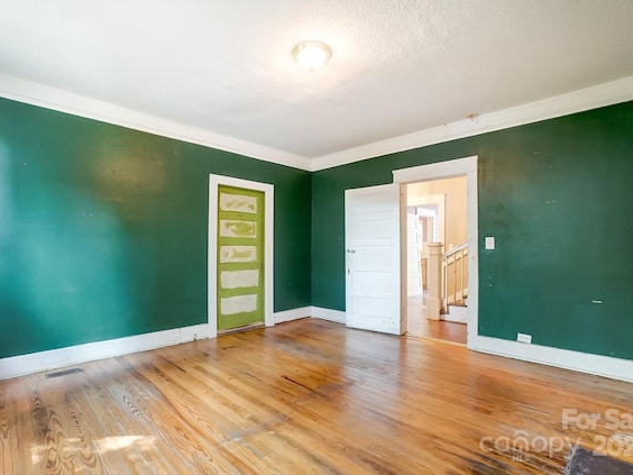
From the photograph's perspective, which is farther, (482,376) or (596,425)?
(482,376)

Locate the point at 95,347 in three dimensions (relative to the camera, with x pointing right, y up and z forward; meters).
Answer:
(-2.33, -1.16, 3.26)

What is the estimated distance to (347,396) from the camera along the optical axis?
248 centimetres

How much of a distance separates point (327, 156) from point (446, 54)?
2.97 m

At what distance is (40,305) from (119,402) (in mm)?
1428

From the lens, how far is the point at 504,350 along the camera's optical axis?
11.2 ft

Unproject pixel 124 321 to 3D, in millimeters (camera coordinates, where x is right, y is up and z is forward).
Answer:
(-2163, -947, 3462)

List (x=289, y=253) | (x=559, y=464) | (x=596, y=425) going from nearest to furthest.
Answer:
1. (x=559, y=464)
2. (x=596, y=425)
3. (x=289, y=253)

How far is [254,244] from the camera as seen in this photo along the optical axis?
4.73 meters

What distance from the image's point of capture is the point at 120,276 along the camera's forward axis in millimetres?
3457

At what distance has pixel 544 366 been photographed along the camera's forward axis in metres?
3.10

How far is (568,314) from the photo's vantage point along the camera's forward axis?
3054 mm

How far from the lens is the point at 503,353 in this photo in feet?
11.2

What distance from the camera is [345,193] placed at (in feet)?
16.4

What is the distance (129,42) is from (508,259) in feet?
13.5

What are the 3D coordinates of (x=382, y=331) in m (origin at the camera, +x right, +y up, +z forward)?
(0.95, -1.36, 4.40)

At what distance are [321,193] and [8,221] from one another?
12.9ft

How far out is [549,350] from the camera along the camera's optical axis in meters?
3.13

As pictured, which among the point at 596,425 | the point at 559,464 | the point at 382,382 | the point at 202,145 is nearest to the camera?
the point at 559,464

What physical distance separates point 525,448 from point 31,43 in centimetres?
440

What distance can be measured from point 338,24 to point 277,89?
1037 millimetres

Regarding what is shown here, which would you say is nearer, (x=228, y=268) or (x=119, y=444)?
(x=119, y=444)

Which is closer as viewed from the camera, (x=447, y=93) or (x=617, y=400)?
(x=617, y=400)
